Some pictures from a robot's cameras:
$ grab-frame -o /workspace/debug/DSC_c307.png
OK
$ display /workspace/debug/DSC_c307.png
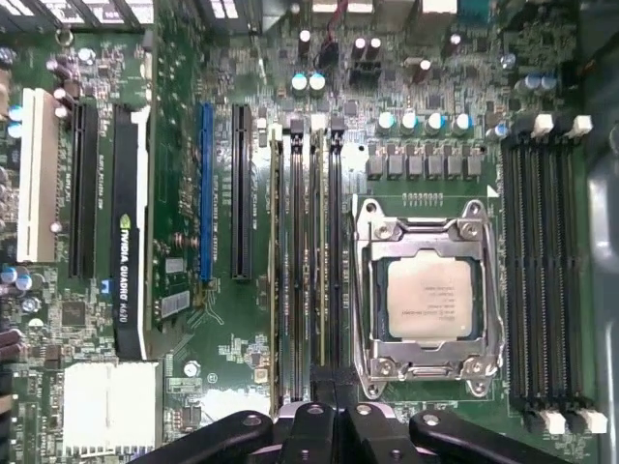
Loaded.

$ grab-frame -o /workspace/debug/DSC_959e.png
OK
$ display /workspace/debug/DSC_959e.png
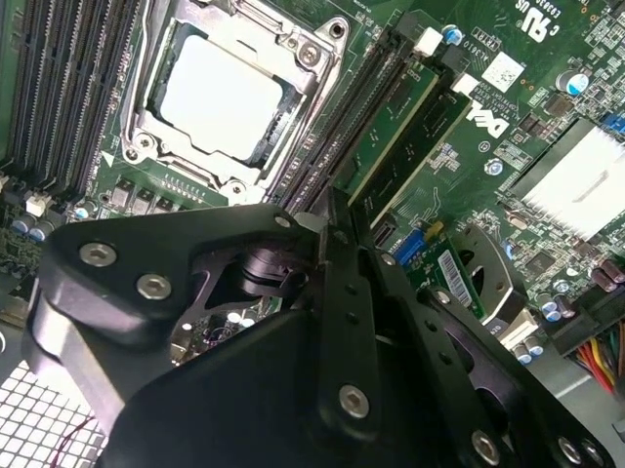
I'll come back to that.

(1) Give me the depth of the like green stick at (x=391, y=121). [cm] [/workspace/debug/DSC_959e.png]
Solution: Looks like 15.7 cm.
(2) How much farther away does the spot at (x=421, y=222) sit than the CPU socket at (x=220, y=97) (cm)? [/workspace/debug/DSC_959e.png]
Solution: Around 3.8 cm, I think.
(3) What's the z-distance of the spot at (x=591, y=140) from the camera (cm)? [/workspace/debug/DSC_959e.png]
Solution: 16.2 cm, roughly.
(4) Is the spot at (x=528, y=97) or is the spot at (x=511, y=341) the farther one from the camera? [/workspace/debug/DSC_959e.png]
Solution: Probably the spot at (x=511, y=341).
